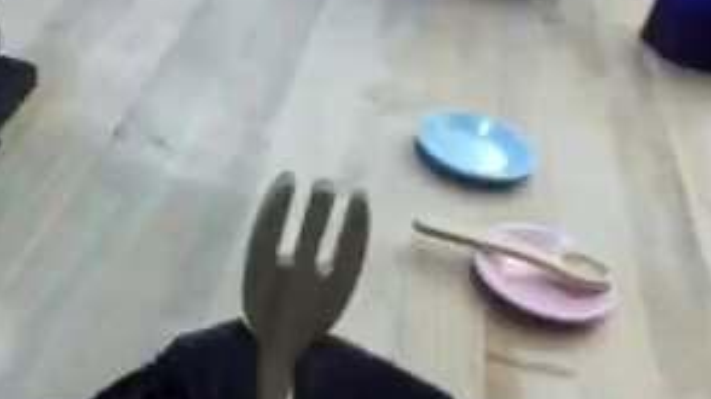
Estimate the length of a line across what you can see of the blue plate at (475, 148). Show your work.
True size ≈ 7.7 cm
Opposite edges: (418, 129), (533, 167)
Apparent size = √((533 - 418)² + (167 - 129)²) = 121 px
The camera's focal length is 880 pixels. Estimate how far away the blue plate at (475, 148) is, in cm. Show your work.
Depth = focal length × true size / apparent size = 880 × 7.7 / 121 = 56.0 cm
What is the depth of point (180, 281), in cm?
44.0
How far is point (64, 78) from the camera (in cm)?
56.9
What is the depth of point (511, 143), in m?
0.586
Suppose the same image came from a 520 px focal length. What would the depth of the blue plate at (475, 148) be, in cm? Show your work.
Depth = focal length × true size / apparent size = 520 × 7.7 / 121 = 33.1 cm
